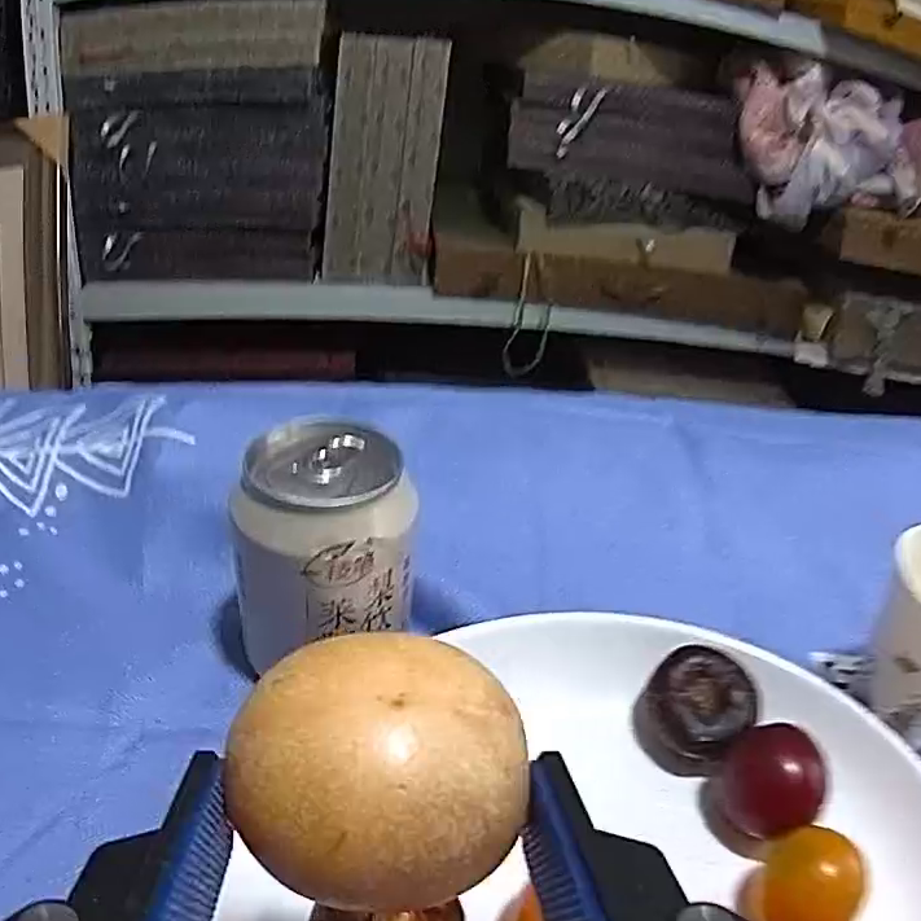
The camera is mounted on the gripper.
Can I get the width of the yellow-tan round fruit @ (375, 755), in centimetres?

4

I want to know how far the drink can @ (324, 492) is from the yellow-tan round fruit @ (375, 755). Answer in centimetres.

16

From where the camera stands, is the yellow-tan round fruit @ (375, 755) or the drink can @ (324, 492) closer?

yellow-tan round fruit

